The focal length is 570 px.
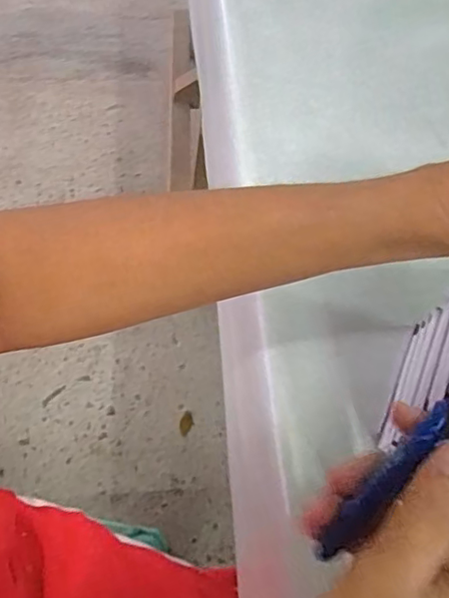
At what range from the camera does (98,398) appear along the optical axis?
1156 millimetres

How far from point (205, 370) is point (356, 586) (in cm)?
96.5

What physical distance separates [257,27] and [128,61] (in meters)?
1.083

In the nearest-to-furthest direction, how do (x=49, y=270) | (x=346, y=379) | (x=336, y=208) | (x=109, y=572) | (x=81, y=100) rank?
(x=336, y=208)
(x=49, y=270)
(x=346, y=379)
(x=109, y=572)
(x=81, y=100)

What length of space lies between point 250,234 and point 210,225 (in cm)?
1.7

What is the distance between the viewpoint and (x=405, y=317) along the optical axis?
0.406 meters

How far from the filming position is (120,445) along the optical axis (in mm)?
1137

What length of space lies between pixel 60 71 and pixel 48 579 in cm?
131.0

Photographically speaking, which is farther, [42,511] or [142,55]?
[142,55]

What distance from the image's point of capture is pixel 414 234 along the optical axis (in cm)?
21.2

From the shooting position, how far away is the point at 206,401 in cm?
117.2

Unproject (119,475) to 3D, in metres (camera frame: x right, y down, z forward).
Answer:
(-0.202, 0.325, 1.120)

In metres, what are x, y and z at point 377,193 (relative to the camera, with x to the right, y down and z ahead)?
(0.057, -0.040, 0.215)

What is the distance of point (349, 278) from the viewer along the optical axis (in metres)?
0.410

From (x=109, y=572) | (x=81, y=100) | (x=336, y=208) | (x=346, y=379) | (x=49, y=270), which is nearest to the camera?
(x=336, y=208)

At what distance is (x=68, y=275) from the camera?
0.832 feet

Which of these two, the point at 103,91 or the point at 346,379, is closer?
the point at 346,379

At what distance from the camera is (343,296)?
40.3 centimetres

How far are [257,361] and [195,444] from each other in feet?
2.602

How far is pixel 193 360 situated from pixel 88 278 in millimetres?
955

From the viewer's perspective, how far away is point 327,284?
1.325 feet

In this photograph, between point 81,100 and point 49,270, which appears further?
point 81,100

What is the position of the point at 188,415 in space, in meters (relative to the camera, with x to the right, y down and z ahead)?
(-0.074, 0.222, 1.164)
